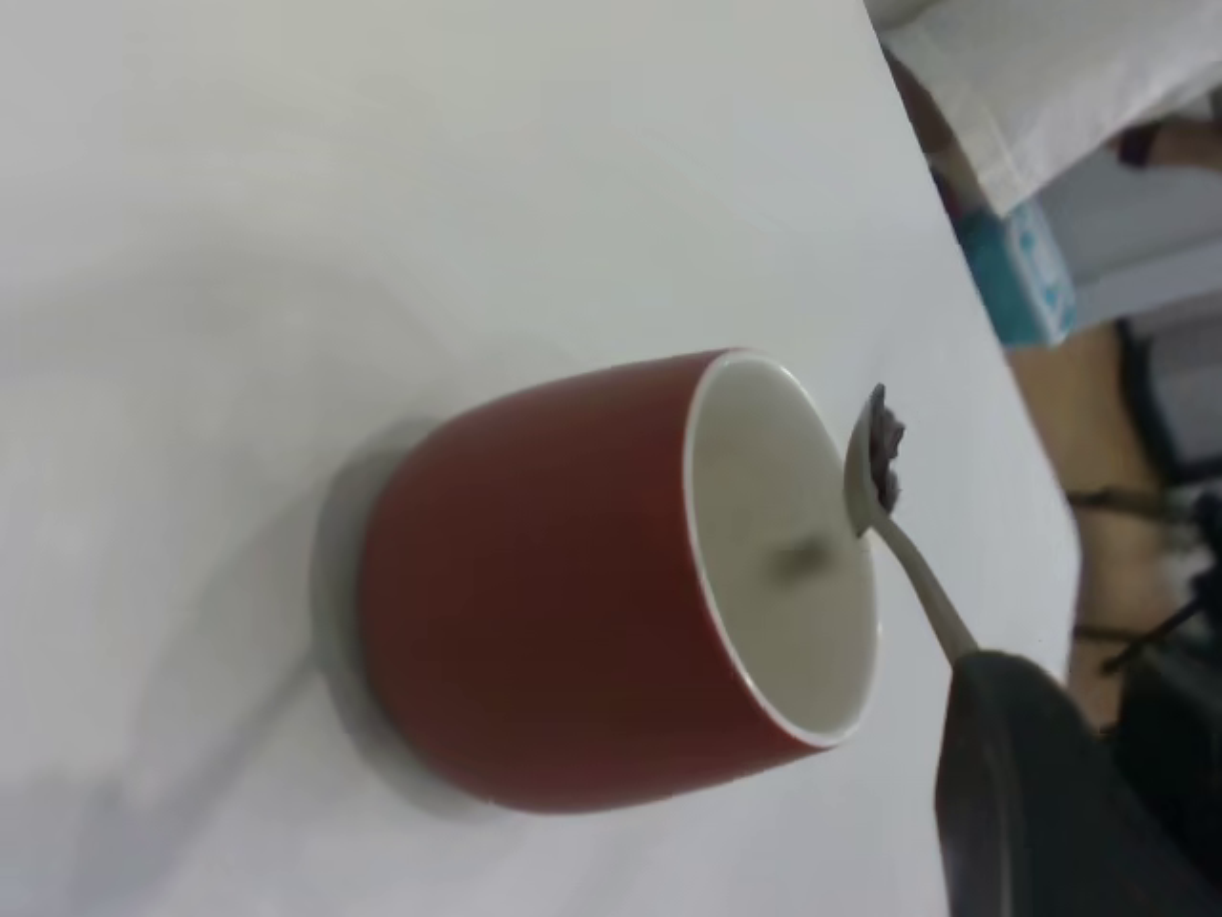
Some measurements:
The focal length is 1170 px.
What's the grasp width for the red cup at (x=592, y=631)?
10.5 cm.

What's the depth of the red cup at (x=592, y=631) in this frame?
20.5 cm.

